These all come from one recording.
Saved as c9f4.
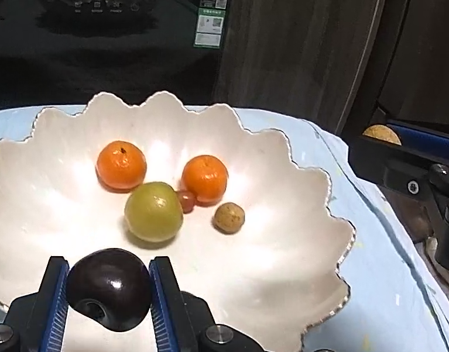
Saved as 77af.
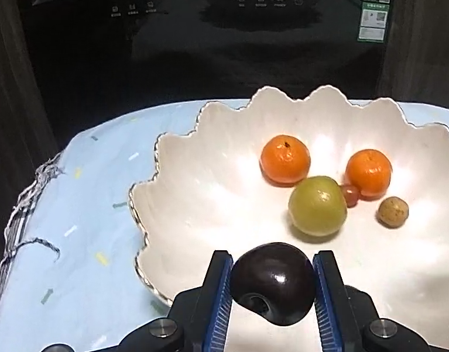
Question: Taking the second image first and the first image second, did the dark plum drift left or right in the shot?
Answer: left

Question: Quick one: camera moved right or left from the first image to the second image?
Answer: left

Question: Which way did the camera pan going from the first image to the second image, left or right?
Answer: left

